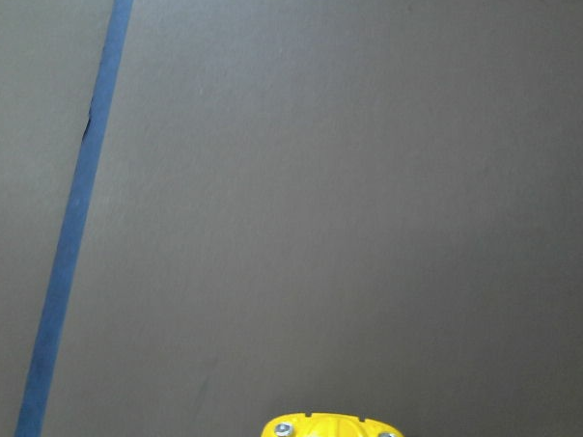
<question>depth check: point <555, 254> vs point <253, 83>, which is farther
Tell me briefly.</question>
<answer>The farther one is point <253, 83>.</answer>
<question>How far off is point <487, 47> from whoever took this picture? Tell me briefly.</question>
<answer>Depth: 204 mm.</answer>
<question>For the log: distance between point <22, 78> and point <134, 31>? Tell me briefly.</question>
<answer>I'd say 60 mm.</answer>
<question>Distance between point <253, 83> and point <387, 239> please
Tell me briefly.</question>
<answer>I'd say 96 mm.</answer>
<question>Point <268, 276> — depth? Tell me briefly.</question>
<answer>Roughly 180 mm from the viewpoint.</answer>
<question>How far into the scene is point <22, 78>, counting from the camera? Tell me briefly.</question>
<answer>Estimated at 225 mm.</answer>
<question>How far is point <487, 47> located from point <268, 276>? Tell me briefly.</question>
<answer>Roughly 143 mm in a straight line.</answer>
